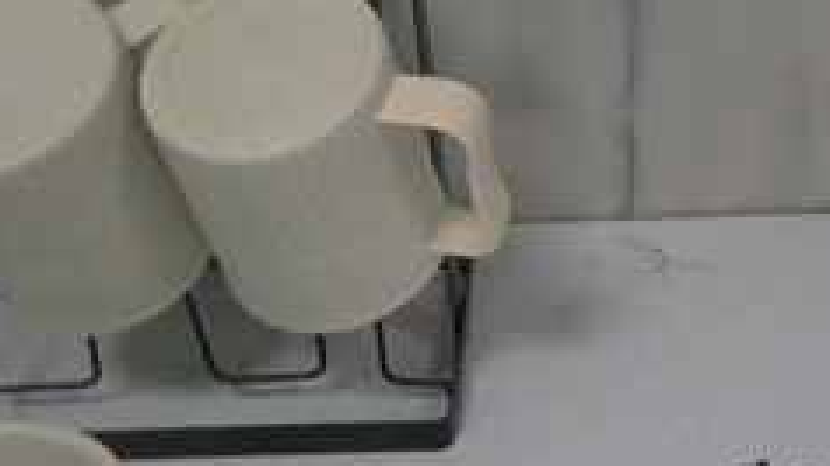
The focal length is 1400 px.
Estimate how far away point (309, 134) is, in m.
0.404
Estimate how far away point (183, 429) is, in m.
0.503
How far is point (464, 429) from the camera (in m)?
0.515
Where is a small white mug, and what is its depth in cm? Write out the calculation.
Location: (292, 127)
Opposite edges: (193, 206), (444, 80)
Size in the image = sqrt((444 - 193)^2 + (206 - 80)^2) = 281 px
True size ≈ 8.5 cm
Distance = focal length * true size / size in the image = 1400 * 8.5 / 281 = 42.3 cm
